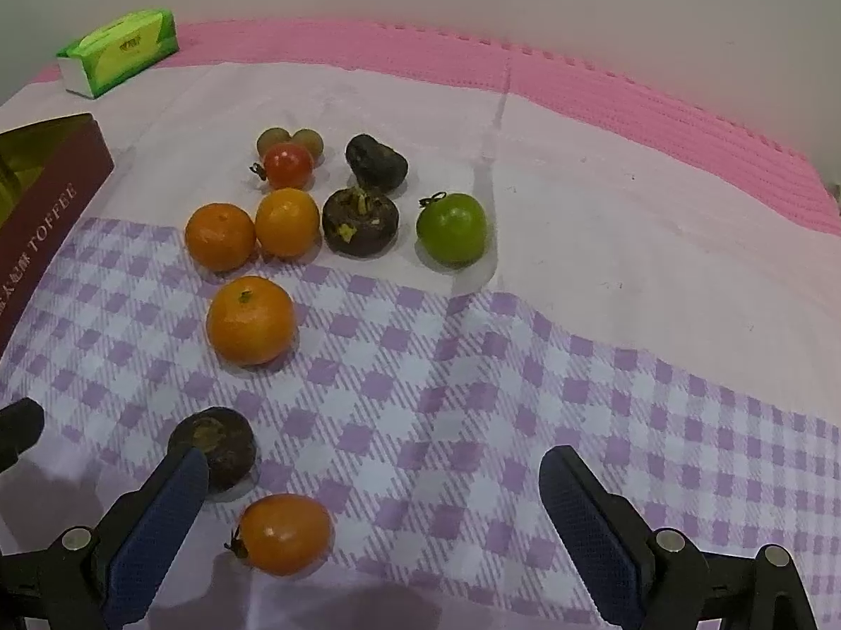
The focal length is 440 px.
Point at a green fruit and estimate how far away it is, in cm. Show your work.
Location: (450, 222)
Endpoints: (451, 193), (451, 265)
Span in the image = 265 − 193 = 72 px
True span ≈ 3.7 cm
Distance = focal length × true span ÷ span in the image = 440 × 3.7 ÷ 72 = 22.6 cm
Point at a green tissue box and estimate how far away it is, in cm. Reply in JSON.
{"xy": [124, 47], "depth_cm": 36.5}
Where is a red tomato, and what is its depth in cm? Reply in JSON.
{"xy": [289, 161], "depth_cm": 24.7}
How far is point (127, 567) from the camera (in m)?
0.063
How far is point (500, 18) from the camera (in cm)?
39.7
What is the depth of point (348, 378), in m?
0.192
